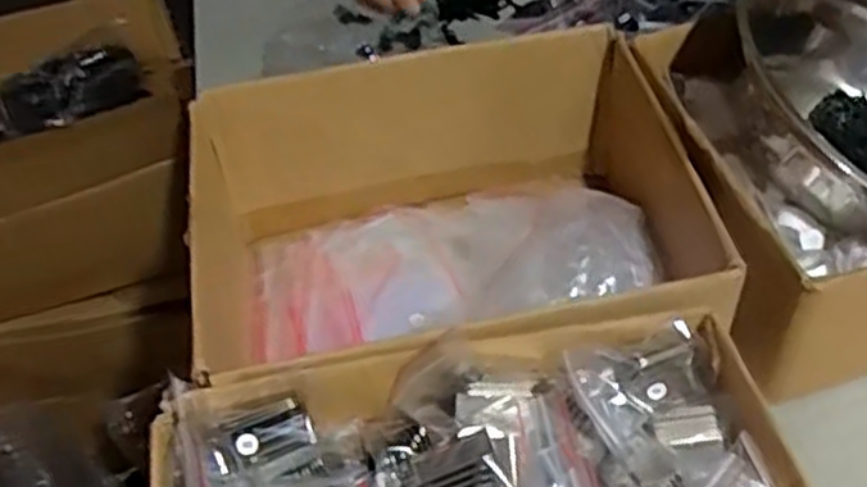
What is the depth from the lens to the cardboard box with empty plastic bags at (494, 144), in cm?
62.5
